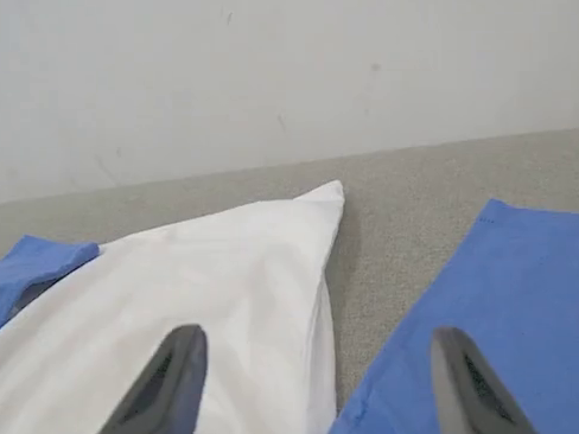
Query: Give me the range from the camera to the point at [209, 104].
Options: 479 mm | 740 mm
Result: 740 mm
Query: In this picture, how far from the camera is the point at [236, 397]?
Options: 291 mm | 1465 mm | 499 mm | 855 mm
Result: 291 mm
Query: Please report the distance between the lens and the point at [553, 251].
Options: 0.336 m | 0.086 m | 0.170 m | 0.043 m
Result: 0.336 m
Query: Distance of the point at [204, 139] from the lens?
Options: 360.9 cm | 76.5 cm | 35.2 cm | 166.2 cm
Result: 76.5 cm
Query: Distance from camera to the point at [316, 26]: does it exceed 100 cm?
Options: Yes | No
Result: No
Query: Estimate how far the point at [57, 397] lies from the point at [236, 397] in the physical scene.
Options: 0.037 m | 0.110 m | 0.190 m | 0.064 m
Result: 0.110 m
